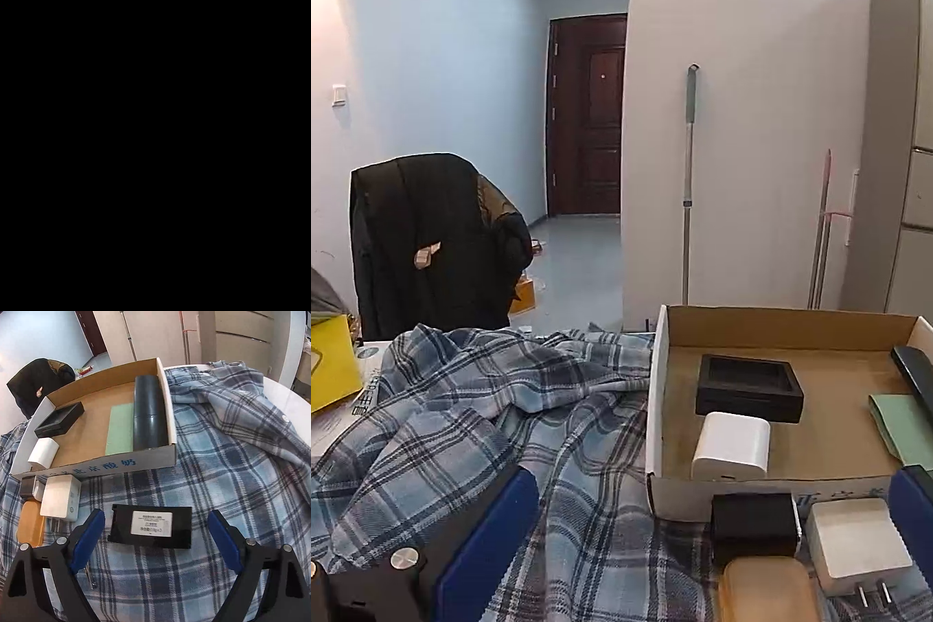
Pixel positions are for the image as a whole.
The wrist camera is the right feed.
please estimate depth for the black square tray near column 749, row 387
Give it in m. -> approx. 0.253 meters
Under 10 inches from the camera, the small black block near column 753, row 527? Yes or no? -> yes
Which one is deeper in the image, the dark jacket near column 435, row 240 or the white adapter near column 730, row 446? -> the dark jacket
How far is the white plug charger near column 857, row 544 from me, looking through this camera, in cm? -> approx. 15.5 centimeters
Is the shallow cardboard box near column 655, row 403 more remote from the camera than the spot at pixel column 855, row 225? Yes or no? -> no
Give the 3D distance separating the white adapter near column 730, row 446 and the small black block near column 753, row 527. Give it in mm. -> approx. 57 millimeters
